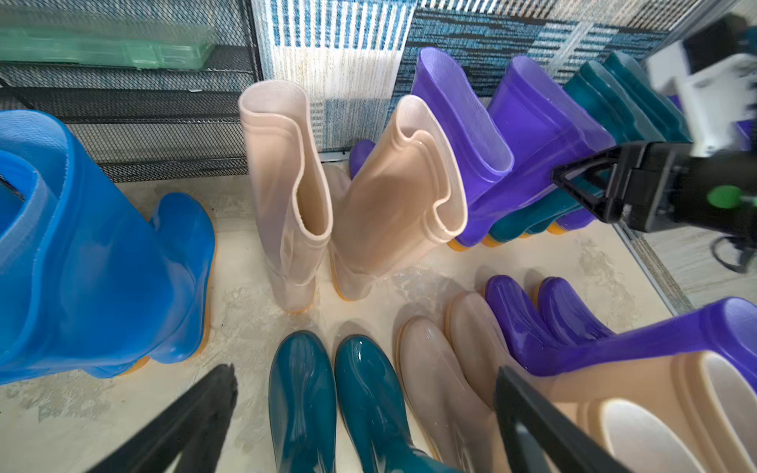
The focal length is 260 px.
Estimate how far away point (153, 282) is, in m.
0.244
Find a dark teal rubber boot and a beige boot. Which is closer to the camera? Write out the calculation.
Dark teal rubber boot: at (301, 383), depth ≈ 31.6 cm
Beige boot: at (288, 161), depth ≈ 23.5 cm
Compare the depths: 23.5 < 31.6
Closer: beige boot
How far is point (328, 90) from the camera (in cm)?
46.3
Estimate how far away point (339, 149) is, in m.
0.581
